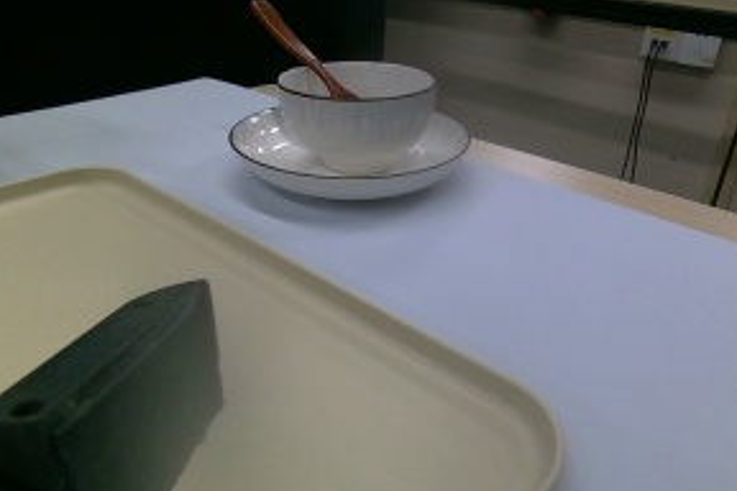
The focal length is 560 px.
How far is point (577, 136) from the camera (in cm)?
154.2
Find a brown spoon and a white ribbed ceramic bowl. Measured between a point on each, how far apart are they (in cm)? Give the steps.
Brown spoon: pixel (316, 65), depth ~ 43.3 cm
White ribbed ceramic bowl: pixel (359, 134), depth ~ 37.4 cm
Difference in the image plane ~ 8.0 cm
Depth difference = 43.3 - 37.4 = 5.9 cm
Straight-line distance = sqrt(difference in the image plane**2 + depth difference**2) = sqrt(8.0**2 + 5.9**2) = 9.9 cm
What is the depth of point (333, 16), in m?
1.226
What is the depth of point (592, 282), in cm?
32.0
